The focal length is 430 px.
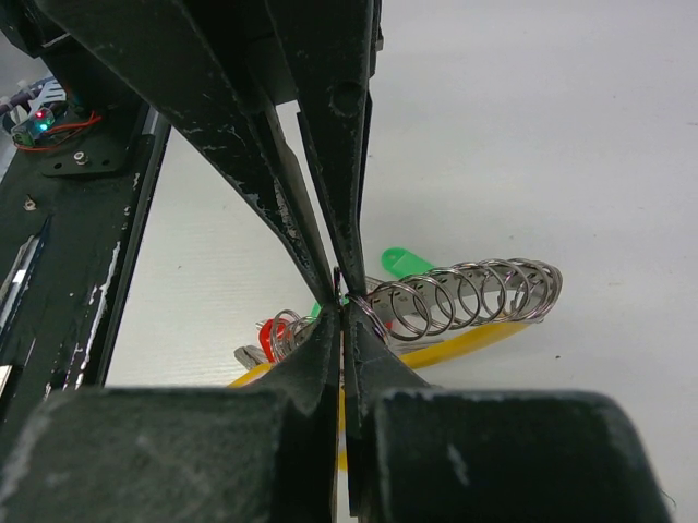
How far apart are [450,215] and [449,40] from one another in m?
0.224

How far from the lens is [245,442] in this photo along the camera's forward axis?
0.102ft

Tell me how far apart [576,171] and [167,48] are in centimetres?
32.6

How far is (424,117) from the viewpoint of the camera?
0.367 meters

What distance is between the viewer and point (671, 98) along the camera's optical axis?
1.198 ft

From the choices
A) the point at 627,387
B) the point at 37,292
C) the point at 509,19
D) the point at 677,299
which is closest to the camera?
the point at 627,387

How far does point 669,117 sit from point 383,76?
0.246 metres

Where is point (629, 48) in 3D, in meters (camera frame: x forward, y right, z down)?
(0.405, 0.270, -0.207)

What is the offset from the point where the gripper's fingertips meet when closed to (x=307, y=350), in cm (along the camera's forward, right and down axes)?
(-5.1, -0.8, 0.3)

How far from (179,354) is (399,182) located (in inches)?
7.80

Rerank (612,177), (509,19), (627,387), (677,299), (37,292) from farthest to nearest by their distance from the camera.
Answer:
(509,19), (612,177), (37,292), (677,299), (627,387)

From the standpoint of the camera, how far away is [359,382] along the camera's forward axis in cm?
7.9

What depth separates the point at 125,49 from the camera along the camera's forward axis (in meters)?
0.076

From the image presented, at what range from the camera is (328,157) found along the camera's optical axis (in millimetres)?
109

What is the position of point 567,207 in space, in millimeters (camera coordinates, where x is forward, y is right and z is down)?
(308, 159, -40)

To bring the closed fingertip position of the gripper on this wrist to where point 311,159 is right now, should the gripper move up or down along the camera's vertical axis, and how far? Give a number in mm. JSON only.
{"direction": "up", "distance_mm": 43}

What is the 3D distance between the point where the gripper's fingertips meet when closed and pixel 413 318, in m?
0.025

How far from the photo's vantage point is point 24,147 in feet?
1.173

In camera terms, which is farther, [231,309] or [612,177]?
[612,177]

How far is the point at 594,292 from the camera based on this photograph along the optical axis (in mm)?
271

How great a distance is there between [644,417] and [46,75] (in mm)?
577

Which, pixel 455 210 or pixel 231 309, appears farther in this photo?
pixel 455 210

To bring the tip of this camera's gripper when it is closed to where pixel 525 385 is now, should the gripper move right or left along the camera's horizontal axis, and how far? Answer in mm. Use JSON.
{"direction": "right", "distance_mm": 103}

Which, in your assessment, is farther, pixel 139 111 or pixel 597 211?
pixel 139 111

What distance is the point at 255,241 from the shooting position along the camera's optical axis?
0.307 m

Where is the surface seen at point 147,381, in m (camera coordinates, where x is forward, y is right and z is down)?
(0.255, -0.121, 0.072)

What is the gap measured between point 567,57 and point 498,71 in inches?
2.80
